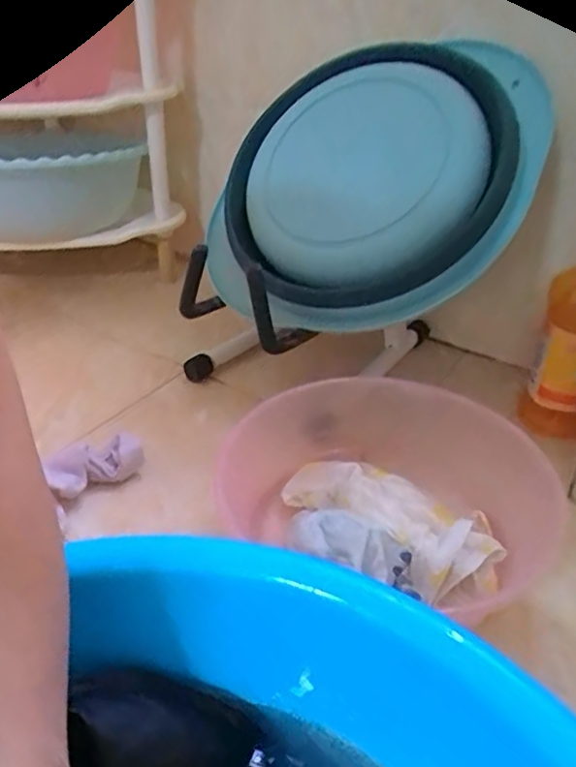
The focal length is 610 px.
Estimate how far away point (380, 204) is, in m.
0.617
